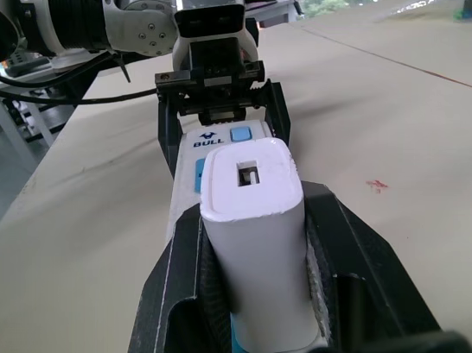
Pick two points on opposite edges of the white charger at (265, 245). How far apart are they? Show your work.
Physical span: about 2.0 cm
Edge pixels: (216, 254), (305, 239)
Apparent span = sqrt((305 - 216)^2 + (254 - 239)^2) = 90 px
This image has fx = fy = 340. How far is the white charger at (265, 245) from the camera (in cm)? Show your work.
Depth = focal length * physical span / apparent span = 340 * 2.0 / 90 = 7.6 cm
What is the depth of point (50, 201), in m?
0.27
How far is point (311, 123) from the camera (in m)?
0.28
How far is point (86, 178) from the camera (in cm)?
29.4
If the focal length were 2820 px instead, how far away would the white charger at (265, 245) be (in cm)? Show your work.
Depth = focal length * physical span / apparent span = 2820 * 2.0 / 90 = 62.7 cm
